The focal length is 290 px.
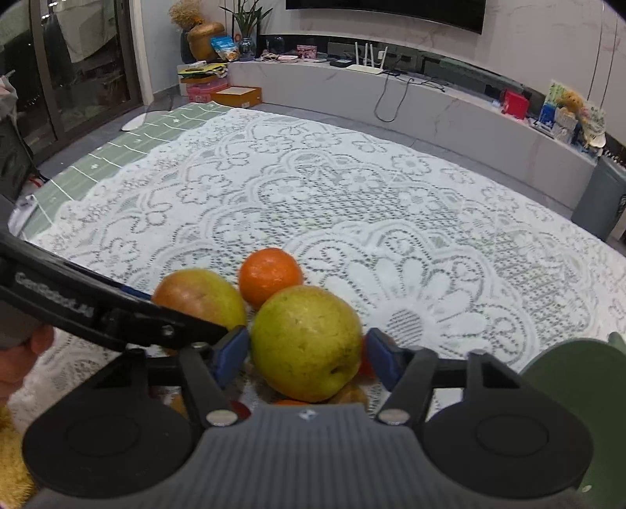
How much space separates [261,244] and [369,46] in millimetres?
1752

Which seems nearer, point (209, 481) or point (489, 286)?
point (209, 481)

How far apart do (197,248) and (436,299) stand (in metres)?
0.218

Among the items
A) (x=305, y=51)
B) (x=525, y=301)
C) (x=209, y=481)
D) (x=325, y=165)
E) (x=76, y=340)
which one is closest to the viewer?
(x=209, y=481)

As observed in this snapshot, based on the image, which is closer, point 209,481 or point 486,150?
point 209,481

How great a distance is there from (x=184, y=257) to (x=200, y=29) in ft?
7.718

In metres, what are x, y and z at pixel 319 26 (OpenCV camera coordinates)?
(0.076, -1.555, 1.465)

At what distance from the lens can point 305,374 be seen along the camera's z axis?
0.137m

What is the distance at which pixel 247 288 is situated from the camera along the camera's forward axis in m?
0.197

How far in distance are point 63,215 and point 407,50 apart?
6.004 feet

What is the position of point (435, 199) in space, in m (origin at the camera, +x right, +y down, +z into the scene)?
(0.153, -0.077, 0.326)

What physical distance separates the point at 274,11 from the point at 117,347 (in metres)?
2.311

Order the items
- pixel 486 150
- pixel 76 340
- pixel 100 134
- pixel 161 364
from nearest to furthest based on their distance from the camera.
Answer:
pixel 161 364
pixel 76 340
pixel 486 150
pixel 100 134

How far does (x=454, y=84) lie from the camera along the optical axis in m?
1.357

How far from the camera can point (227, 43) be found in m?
1.696

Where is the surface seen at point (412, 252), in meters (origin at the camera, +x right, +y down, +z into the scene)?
(0.098, -0.010, 0.263)

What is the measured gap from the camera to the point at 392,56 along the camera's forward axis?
1385 millimetres

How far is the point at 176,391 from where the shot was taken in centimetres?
15.6

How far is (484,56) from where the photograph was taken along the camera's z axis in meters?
1.100

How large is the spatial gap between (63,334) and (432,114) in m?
1.652

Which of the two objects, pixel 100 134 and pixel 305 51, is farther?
pixel 100 134

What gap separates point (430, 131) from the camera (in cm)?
137.5

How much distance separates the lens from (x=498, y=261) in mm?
259
